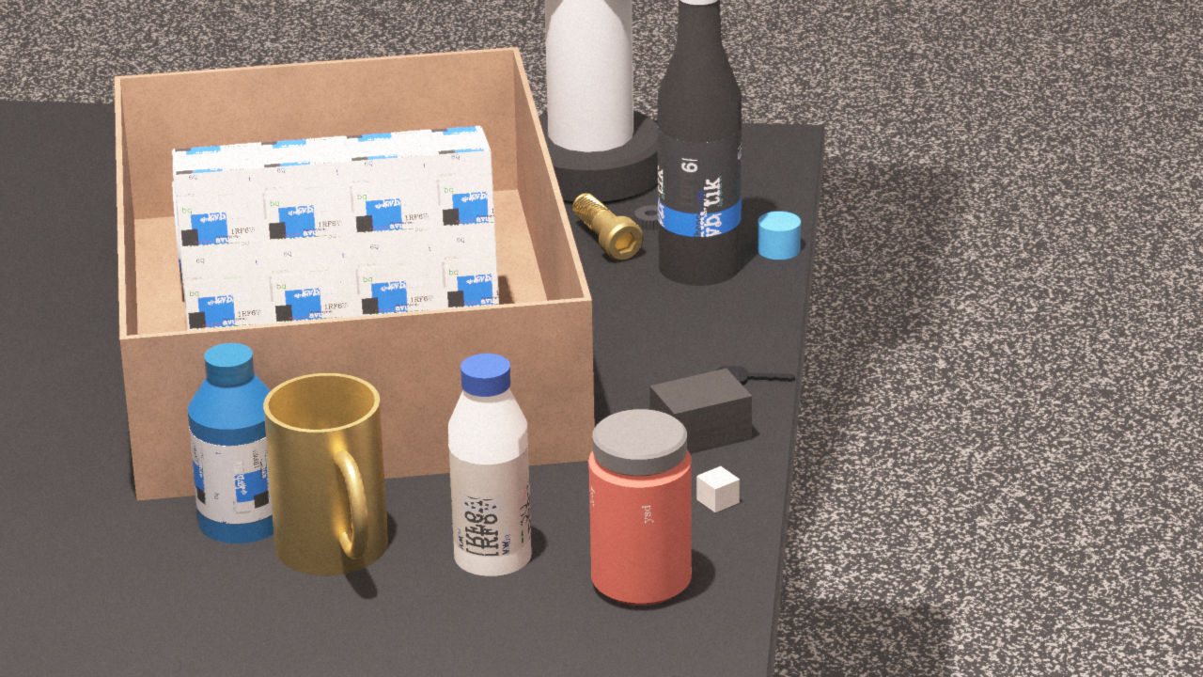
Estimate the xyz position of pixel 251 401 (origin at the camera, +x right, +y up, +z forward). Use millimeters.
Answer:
(-218, -39, 1967)

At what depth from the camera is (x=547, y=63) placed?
239.9 cm

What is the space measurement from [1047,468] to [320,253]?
4.662 feet

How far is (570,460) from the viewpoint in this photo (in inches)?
81.95

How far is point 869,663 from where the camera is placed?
307.3cm

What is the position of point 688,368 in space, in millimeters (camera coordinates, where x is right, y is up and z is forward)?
(60, -20, 2188)

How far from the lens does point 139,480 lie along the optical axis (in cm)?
204.3

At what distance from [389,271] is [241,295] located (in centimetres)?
10.2

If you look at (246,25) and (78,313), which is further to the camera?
(246,25)

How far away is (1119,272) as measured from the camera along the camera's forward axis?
12.333 ft

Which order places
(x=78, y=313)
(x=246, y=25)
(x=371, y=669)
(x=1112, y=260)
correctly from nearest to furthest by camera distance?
(x=371, y=669)
(x=78, y=313)
(x=1112, y=260)
(x=246, y=25)

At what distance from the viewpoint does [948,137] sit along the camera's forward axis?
4.084 metres

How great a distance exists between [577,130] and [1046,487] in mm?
1110

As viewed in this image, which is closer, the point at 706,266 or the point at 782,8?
the point at 706,266

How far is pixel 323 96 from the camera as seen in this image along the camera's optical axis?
2.363 m

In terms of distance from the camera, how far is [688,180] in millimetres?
2250

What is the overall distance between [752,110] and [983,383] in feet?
2.475
